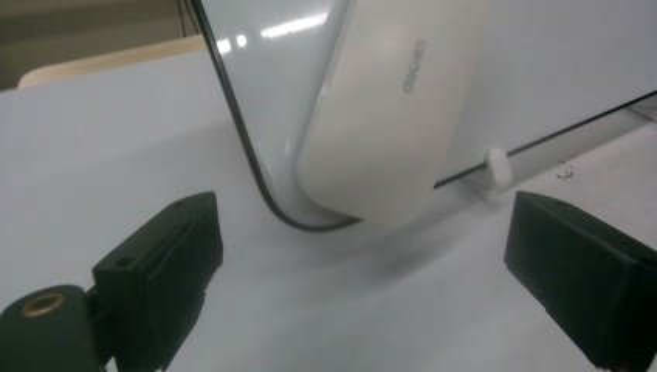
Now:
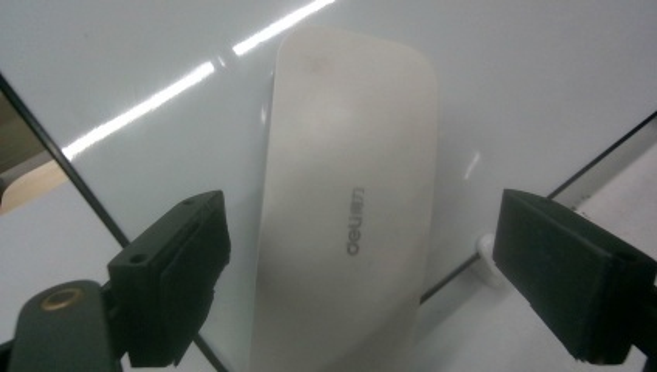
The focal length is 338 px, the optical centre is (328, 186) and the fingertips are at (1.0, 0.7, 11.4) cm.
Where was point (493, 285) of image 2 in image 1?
[489, 201]
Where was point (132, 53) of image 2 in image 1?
out of view
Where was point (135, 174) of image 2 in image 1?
out of view
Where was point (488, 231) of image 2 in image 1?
[496, 146]
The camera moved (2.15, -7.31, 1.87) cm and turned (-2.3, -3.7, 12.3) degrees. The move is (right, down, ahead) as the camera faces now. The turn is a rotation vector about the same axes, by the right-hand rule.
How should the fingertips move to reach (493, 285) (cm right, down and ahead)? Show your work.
Match in image 1: (489, 201)
Lens distortion: small
Corrected for the turn = (489, 201) rotated by (2.3, 3.7, -12.3) degrees = (515, 150)
Shift in y = 150 - 285 = -135 px
Pixels from centre = 150 - 186 = -36 px
Depth = (focal length · move down - pixels from centre · move ahead) / shift = (338 · (-7.31) - (-36) · 1.87) / (-135) = (-2470.78 - (-67.32)) / (-135) = -2403.46 / (-135) = 17.8 cm
Right of the camera = (x - centre x) · depth / focal length = (493 - 328) · 17.8 / 338 = 8.7 cm
Down from the camera = (y - centre y) · depth / focal length = (285 - 186) · 17.8 / 338 = 5.2 cm
Offset = (right, down, depth) - fingertips = (8.7, 5.2, 17.8) - (1.0, 0.7, 11.4) = (7.7, 4.5, 6.4) cm
Between the fingers? no
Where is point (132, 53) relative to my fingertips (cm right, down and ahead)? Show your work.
Match in image 1: out of view, so can't triangulate
Depth ≈ 12.0 cm
Right of the camera ≈ -7.1 cm
Down from the camera ≈ -4.8 cm
Offset = (right, down, depth) - fingertips = (-7.1, -4.8, 12.0) - (1.0, 0.7, 11.4) = (-8.1, -5.5, 0.6) cm
Between the fingers? no
